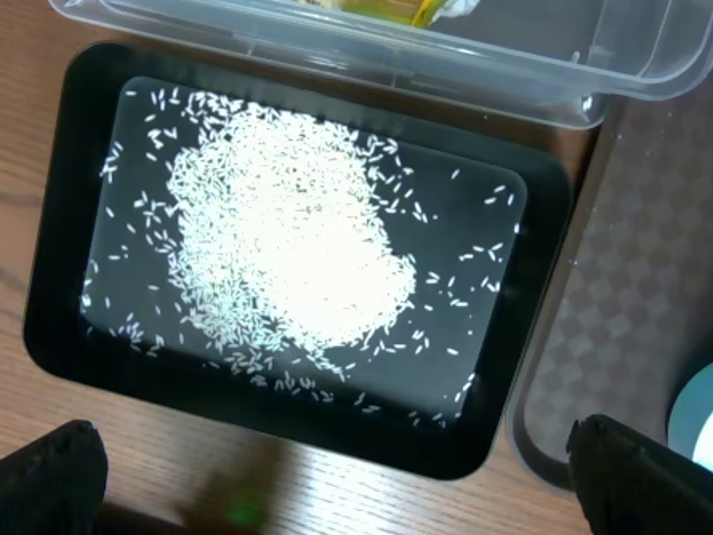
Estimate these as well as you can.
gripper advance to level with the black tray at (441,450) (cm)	16.0
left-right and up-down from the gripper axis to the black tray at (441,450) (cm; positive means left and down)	(-6.6, 16.7)
